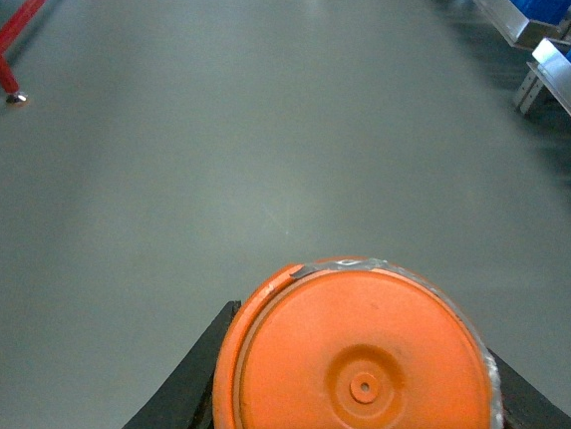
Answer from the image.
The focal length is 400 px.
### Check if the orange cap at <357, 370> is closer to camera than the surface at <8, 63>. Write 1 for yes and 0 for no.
1

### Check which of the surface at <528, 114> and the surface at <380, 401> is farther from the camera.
I think the surface at <528, 114>.

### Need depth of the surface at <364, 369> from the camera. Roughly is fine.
The surface at <364, 369> sits about 6 centimeters away.

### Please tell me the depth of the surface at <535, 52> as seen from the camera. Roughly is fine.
That's 154 centimeters.

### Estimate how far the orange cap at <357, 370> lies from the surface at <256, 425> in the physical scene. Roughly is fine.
Roughly 2 centimeters in a straight line.

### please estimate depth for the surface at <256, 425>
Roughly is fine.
The surface at <256, 425> sits about 6 centimeters away.

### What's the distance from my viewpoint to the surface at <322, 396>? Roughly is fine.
Looks like 6 centimeters.

